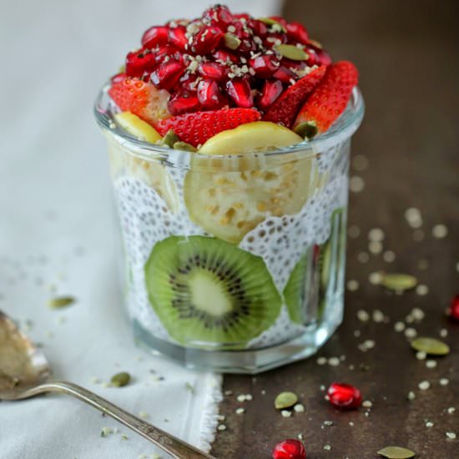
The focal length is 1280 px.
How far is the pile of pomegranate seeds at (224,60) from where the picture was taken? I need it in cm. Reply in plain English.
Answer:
The depth is 39.6 centimeters.
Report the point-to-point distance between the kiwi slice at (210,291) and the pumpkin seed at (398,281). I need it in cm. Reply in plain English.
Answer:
They're about 9.4 centimeters apart.
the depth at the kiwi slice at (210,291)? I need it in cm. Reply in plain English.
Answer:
41.5 centimeters.
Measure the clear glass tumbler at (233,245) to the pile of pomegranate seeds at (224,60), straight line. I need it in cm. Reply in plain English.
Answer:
5.8 centimeters or so.
